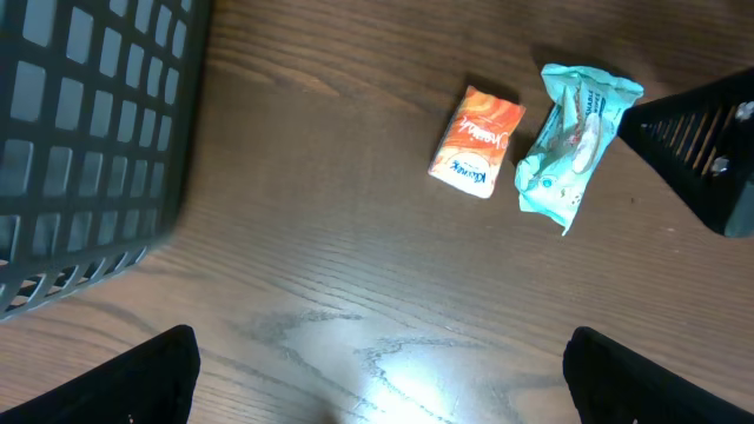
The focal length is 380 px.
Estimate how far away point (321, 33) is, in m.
0.33
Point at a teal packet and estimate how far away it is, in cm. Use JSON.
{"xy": [593, 95], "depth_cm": 26.9}
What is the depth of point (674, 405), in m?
0.06
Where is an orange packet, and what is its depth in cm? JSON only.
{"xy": [469, 154], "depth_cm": 28.7}
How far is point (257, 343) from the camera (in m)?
0.34
